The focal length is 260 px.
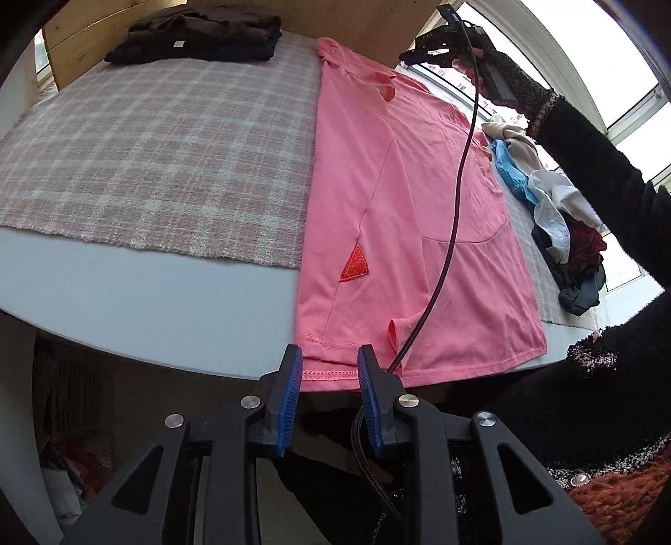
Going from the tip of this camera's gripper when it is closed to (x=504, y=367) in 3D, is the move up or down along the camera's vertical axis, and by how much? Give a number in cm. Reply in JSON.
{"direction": "down", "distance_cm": 6.0}

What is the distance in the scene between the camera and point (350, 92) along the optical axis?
0.950 feet

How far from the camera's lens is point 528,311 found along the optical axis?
290 millimetres

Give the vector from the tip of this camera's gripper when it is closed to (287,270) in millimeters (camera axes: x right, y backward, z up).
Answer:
(-30, -42, 44)

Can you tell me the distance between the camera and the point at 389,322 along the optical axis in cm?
18.9

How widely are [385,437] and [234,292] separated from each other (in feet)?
0.410

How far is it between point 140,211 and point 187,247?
0.052 metres

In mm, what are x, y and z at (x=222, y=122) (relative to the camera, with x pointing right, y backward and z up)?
(-106, -197, 155)

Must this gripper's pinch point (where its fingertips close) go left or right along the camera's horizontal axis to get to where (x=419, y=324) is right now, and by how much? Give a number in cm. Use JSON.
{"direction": "right", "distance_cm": 6.8}

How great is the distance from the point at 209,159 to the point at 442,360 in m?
0.258

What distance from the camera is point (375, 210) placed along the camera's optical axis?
0.731ft

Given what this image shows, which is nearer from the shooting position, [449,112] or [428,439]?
[428,439]

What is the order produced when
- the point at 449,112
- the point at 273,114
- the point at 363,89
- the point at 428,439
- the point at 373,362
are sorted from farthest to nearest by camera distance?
the point at 449,112, the point at 363,89, the point at 273,114, the point at 373,362, the point at 428,439

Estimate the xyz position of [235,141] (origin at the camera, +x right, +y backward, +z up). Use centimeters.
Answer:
(-8.6, -19.4, 12.6)

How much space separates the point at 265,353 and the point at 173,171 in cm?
15.8

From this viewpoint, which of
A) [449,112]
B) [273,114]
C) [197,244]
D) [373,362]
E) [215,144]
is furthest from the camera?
[449,112]

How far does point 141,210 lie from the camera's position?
143 mm

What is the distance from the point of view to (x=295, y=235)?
0.184 m

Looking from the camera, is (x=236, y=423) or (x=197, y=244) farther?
(x=197, y=244)

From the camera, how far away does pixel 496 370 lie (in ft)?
0.742

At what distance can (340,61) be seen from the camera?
13.09 inches

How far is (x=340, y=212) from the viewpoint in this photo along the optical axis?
206 mm

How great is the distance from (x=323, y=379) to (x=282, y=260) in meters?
0.083

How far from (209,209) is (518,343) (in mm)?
356

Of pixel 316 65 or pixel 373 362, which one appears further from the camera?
pixel 316 65

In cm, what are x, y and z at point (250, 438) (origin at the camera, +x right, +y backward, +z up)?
(-2.3, -6.0, -4.3)

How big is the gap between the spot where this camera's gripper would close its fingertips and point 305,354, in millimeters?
32
